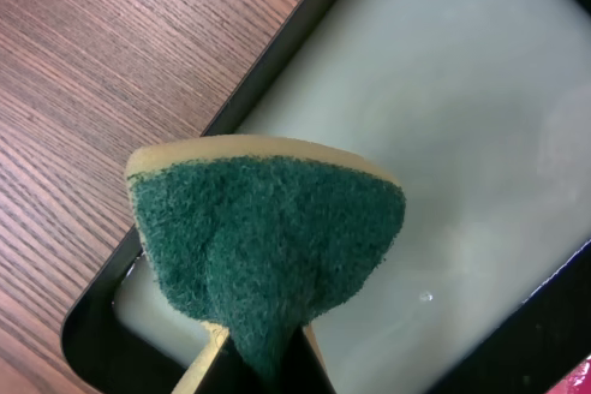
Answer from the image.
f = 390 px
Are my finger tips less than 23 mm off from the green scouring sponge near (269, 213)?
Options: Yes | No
No
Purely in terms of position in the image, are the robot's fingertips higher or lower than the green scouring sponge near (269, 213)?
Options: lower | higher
lower
